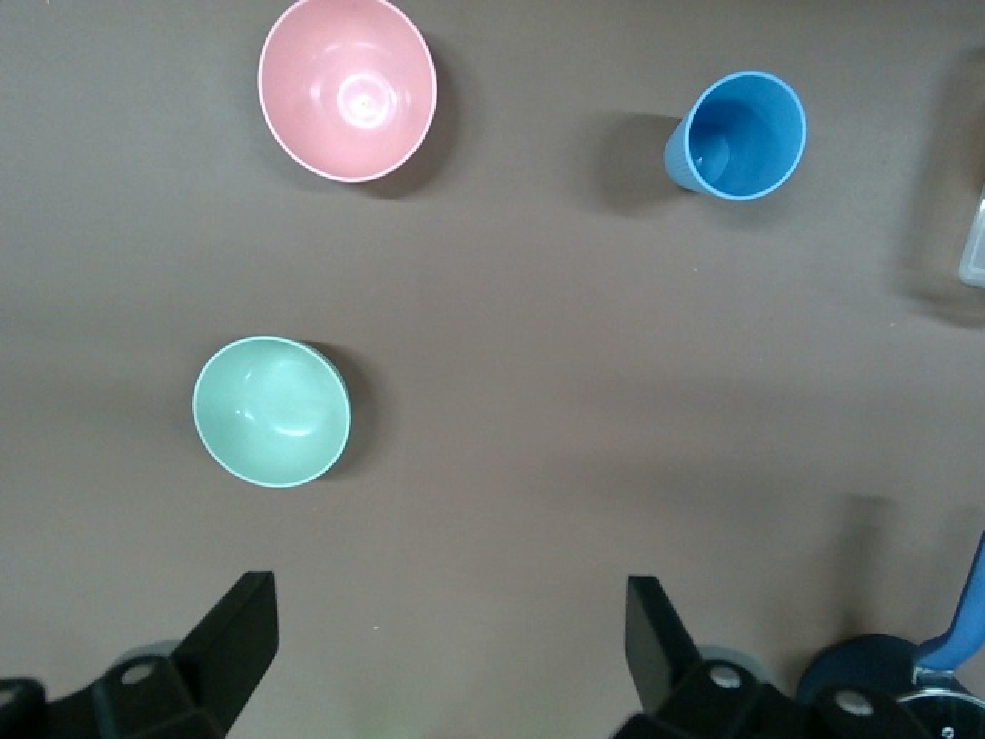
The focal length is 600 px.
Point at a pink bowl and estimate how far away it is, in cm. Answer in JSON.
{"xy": [347, 83], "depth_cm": 49.0}
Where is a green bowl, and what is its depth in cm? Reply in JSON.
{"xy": [271, 411], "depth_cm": 55.7}
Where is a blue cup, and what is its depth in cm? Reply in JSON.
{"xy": [736, 147], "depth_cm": 48.6}
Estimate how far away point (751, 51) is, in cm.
48.6
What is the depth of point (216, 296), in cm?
54.1
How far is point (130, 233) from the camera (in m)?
0.529
